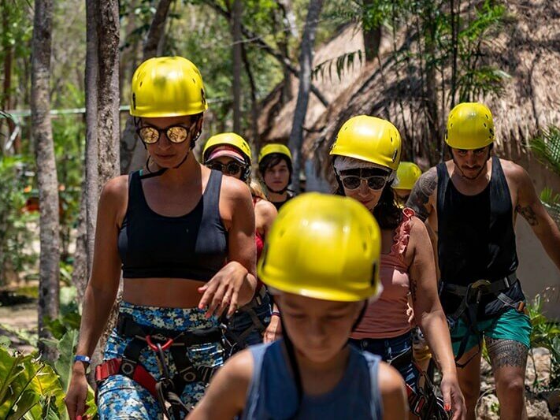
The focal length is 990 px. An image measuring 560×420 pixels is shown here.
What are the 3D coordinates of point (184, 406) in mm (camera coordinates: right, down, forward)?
(-348, 716, 3622)

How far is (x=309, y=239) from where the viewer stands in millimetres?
2463

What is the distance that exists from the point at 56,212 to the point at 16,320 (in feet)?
18.1

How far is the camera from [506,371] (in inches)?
217

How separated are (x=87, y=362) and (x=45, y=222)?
227 inches

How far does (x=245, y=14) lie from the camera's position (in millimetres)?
20487

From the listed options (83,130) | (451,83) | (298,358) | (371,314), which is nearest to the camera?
(298,358)

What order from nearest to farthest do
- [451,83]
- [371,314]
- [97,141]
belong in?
[371,314]
[97,141]
[451,83]

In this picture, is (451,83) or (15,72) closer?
(451,83)

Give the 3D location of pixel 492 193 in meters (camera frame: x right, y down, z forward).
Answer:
(1.24, -0.10, 5.79)

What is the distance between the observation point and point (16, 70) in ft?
83.6

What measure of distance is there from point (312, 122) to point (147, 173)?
12.9 metres

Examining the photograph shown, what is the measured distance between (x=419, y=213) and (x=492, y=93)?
16.2 feet

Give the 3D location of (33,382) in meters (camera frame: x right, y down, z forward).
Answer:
(-1.47, 1.03, 5.93)

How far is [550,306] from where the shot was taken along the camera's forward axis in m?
10.8

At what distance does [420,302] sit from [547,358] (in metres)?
5.14

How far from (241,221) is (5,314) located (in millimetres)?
11999

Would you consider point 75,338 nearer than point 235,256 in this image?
No

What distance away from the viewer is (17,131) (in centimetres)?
2351

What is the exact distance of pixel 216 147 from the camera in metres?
6.54

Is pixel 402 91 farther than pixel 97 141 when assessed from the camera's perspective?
Yes

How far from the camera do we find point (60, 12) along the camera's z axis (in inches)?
1080

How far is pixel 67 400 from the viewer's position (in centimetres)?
372
